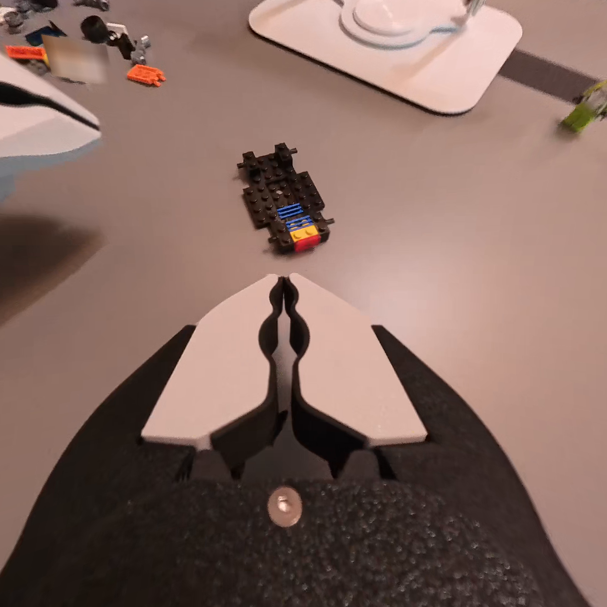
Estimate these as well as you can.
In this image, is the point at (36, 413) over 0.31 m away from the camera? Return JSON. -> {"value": false}
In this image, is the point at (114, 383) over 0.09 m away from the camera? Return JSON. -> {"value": true}
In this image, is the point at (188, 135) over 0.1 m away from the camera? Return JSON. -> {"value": true}
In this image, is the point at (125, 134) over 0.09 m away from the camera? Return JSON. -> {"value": true}
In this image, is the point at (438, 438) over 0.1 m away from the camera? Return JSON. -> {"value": false}
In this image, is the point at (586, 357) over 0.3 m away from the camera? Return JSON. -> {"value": false}
